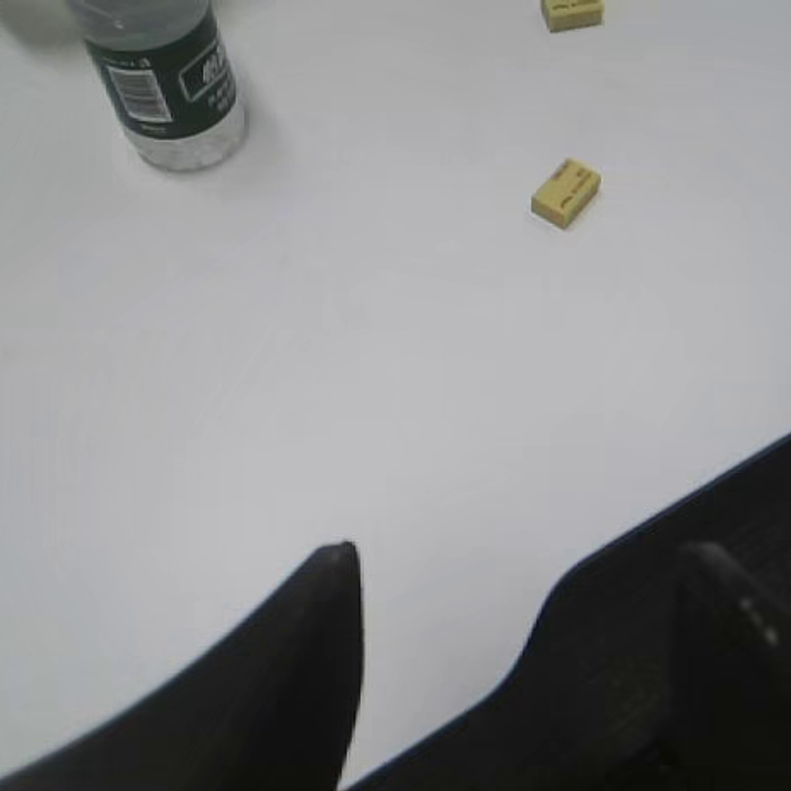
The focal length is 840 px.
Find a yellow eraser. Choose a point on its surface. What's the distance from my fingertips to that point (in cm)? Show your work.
Where the fingertips would meet: pixel (514, 626), depth ≈ 12.0 cm
Yellow eraser: pixel (573, 187), depth ≈ 40.7 cm
Ahead = object depth - fingertip depth = 40.7 - 12.0 = 28.7 cm
Right of the fingertips ≈ 3.5 cm
Down from the fingertips ≈ -12.8 cm
Straight-line distance = √(ahead² + right² + down²) = √(28.7² + 3.5² + (-12.8)²) = 31.6 cm
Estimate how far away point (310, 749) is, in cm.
9.4
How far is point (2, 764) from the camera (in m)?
0.291
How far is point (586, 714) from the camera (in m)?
0.923
